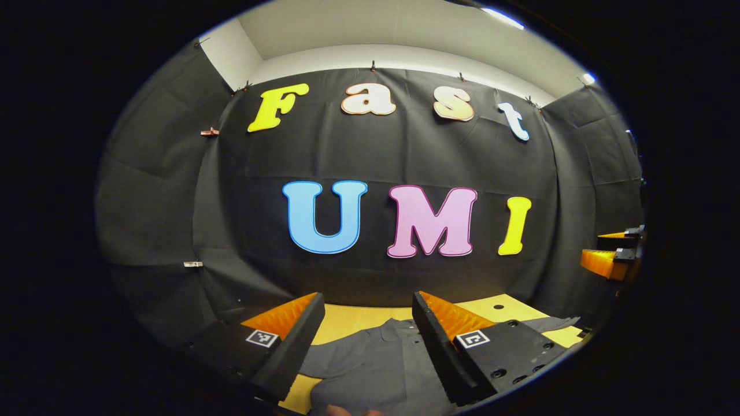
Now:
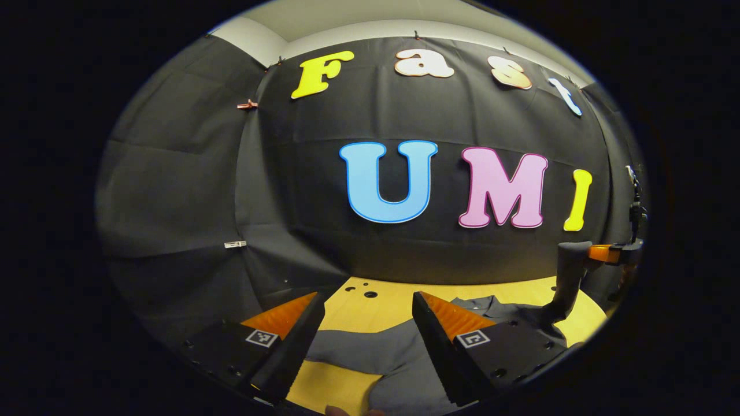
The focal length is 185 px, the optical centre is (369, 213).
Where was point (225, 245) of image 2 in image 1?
[185, 264]
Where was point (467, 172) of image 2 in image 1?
[394, 209]
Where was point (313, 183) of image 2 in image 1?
[259, 215]
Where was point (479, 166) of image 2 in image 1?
[405, 203]
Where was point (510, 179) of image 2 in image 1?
[436, 213]
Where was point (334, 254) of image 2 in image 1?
[280, 278]
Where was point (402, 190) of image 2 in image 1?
[335, 225]
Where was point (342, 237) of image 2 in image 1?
[284, 264]
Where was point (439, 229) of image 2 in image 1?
[371, 259]
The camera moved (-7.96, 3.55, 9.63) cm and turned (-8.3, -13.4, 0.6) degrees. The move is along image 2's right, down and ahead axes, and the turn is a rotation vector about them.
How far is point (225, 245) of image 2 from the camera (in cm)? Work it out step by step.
Match in image 1: (185, 264)
Lens distortion: too large to triangulate
Depth ~ 55.4 cm
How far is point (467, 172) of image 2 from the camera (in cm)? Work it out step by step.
Match in image 1: (394, 209)
Lens distortion: too large to triangulate
Depth ~ 55.7 cm
